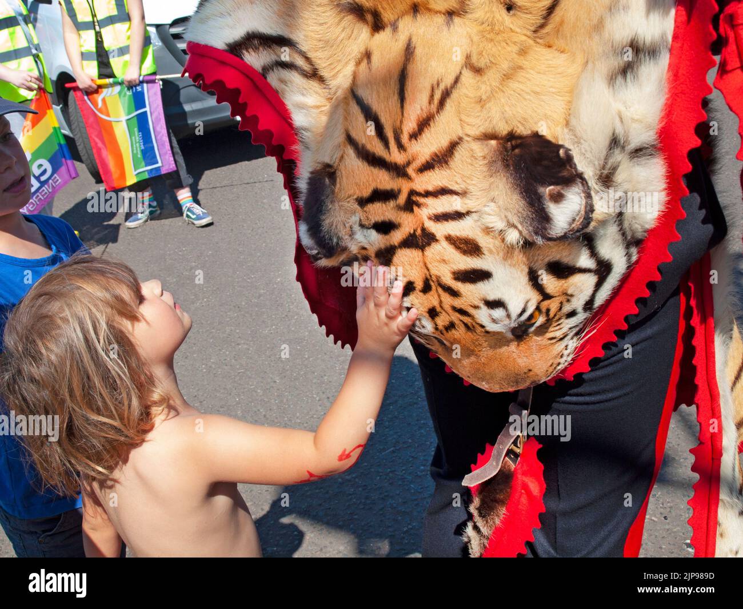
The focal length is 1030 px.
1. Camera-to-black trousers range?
1.49 metres
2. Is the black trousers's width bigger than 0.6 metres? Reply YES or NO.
NO
